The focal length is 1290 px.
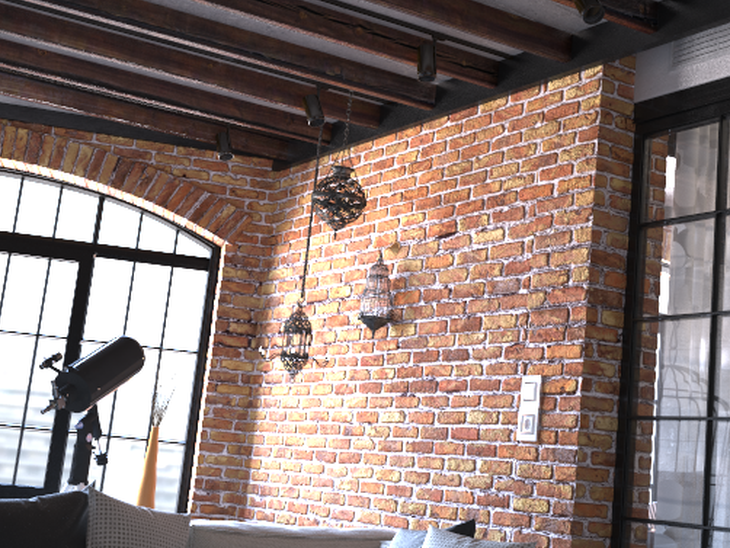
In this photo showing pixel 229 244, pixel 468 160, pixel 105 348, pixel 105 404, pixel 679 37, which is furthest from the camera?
pixel 105 404

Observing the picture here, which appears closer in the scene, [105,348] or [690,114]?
[690,114]

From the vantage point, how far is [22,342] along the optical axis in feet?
144

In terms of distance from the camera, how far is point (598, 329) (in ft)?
16.3

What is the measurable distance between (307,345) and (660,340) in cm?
208

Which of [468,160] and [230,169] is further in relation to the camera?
[230,169]

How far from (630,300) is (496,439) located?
32.2 inches

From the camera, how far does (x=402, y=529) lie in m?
5.09

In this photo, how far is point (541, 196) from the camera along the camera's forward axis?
209 inches

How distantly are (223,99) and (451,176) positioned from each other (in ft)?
4.66

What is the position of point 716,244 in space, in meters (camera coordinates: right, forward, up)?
(1.28, 4.64, 0.10)

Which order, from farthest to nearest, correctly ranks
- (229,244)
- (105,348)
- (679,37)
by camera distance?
(229,244)
(105,348)
(679,37)

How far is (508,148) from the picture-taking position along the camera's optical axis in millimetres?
5576

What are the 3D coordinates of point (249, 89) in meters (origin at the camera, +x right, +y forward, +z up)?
(-0.55, 6.18, 0.89)

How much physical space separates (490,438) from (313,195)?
149 cm

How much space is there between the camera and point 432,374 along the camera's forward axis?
19.0 feet

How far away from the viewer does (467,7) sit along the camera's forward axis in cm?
495

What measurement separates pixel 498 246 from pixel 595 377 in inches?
33.0

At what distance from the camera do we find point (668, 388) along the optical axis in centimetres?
476

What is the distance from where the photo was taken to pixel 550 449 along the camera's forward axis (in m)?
4.99

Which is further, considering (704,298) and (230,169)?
(230,169)

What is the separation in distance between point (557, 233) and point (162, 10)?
6.24ft

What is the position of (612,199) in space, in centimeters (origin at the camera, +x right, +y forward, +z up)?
(98, 505, 29)
